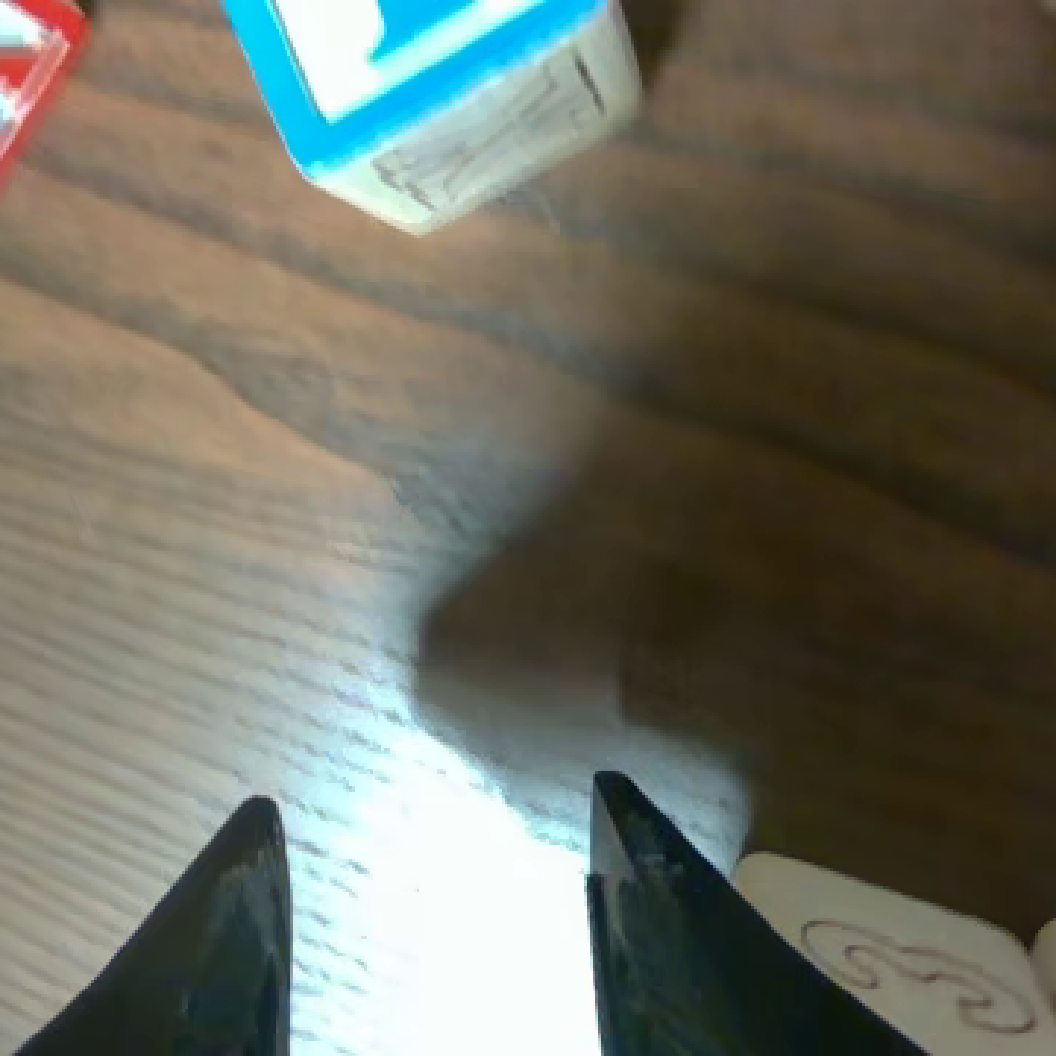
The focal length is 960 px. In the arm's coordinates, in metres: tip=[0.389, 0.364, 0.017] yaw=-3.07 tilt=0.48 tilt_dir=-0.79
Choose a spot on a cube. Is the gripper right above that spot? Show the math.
Cube: pixel (435, 98)
Going straight down, the gripper lands at: (472, 793)
Offset right in the picture ≈ 0.006 m (measured parallel to the ground, though from here the point appears left of the landing spot)
Offset up in the picture ≈ 0.071 m
Picture right, in the arm's axes = (cos(yaw), sin(yaw)) = (cos(-3.07), sin(-3.07)) = (-0.997, -0.072)
Picture up, in the arm's axes = (-sin(yaw), cos(yaw)) = (0.072, -0.997)
Move = offset right × picture right + offset up × picture up = 0.006 × (-0.997, -0.072) + 0.071 × (0.072, -0.997) = (-0.001, -0.071) m
Goal = tip + move = (0.389, 0.364) + (-0.001, -0.071) = (0.388, 0.293) m
Length of the move = √((-0.001)² + (-0.071)²) = 0.071 m
Lined up (within 0.02 m)? 0.071 ≥ 0.02, so no
